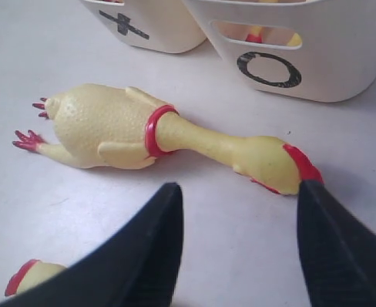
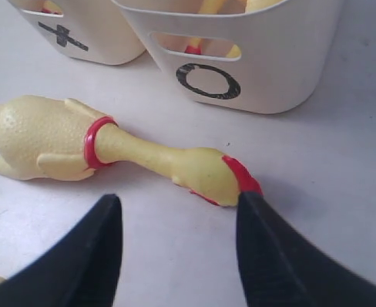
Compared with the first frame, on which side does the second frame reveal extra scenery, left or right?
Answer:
Right
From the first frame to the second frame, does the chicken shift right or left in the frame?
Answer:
Left
